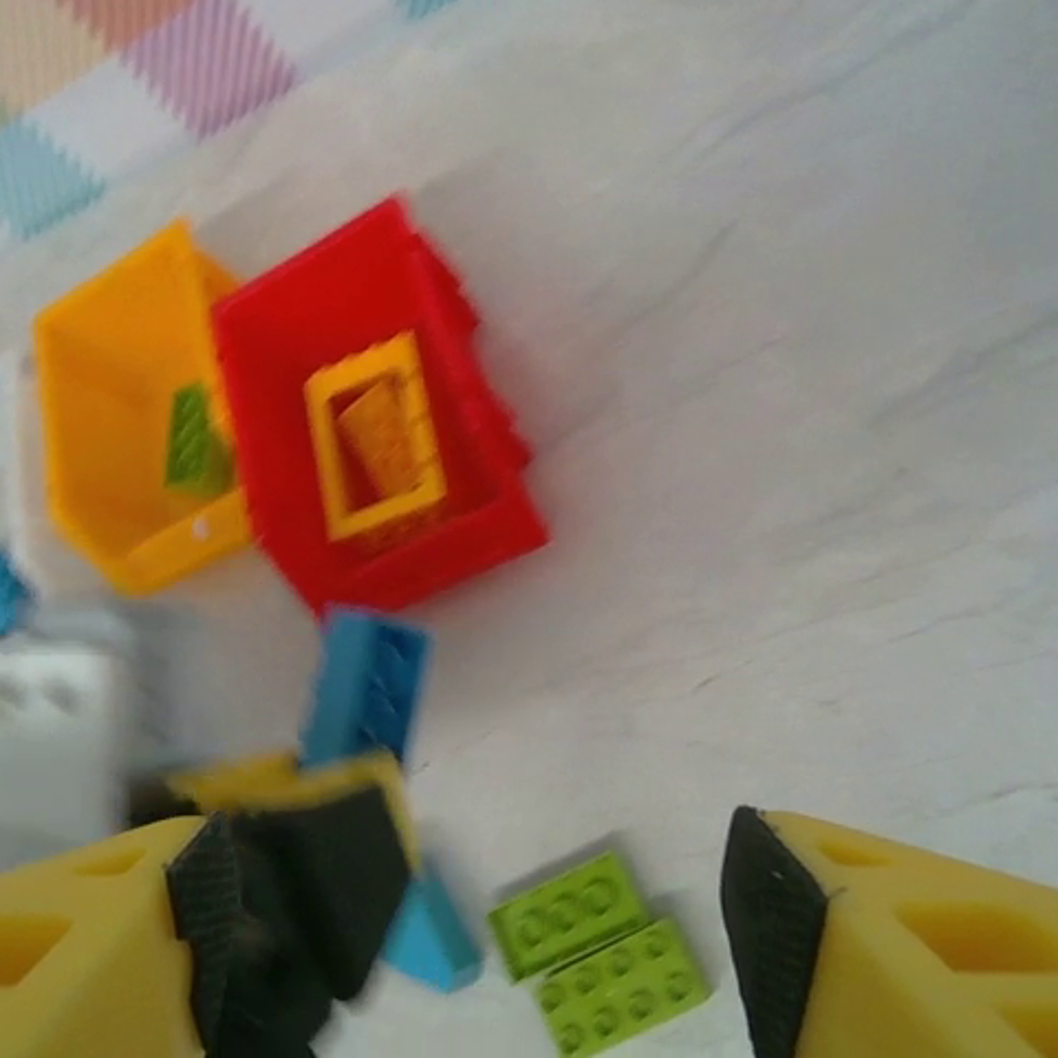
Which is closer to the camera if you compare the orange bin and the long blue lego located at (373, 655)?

the long blue lego

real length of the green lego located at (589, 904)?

roughly 6.4 cm

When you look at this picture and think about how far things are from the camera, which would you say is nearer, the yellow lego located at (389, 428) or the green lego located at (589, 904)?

the green lego

